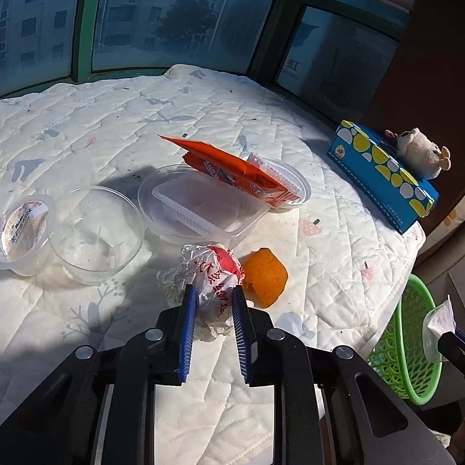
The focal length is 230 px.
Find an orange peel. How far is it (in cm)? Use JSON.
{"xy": [266, 277], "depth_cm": 17.0}
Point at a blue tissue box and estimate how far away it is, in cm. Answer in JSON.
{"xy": [383, 175], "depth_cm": 29.5}
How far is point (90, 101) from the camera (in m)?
0.344
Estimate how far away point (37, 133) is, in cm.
25.2
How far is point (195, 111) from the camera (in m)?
0.388
